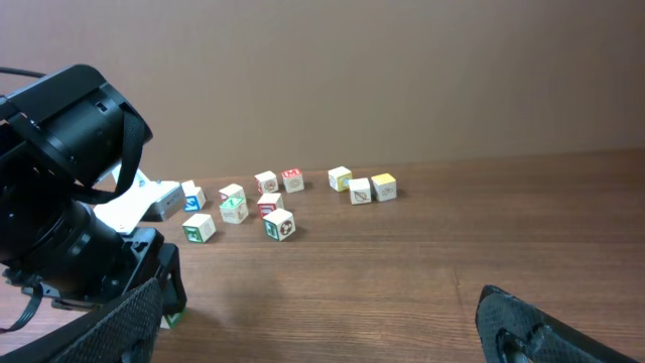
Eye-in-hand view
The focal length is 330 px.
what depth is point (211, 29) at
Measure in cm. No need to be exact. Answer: 56 cm
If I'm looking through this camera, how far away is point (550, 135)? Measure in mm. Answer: 566 mm
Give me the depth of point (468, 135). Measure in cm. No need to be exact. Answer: 58 cm
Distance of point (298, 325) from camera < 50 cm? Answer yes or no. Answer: yes
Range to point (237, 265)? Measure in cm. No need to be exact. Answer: 41 cm
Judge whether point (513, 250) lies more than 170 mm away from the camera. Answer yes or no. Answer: yes
